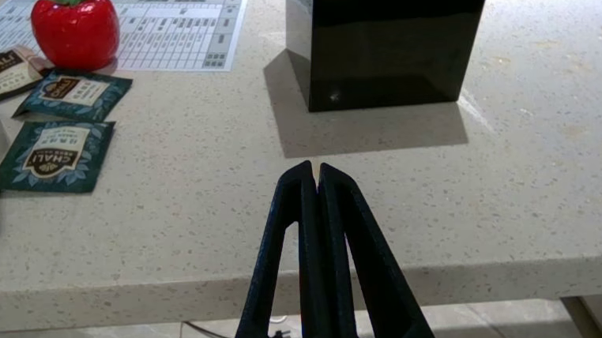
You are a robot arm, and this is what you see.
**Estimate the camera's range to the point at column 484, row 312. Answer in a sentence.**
The depth at the point at column 484, row 312 is 131.1 centimetres.

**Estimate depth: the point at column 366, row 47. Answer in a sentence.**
The range from the camera to the point at column 366, row 47 is 41.3 centimetres.

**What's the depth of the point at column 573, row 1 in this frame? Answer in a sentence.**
The camera sees the point at column 573, row 1 at a depth of 66.0 centimetres.

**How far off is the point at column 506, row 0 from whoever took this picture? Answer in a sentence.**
Judging by eye, the point at column 506, row 0 is 66.4 centimetres from the camera.

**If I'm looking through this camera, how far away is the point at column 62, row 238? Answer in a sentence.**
The point at column 62, row 238 lies at roughly 31.2 centimetres from the camera.

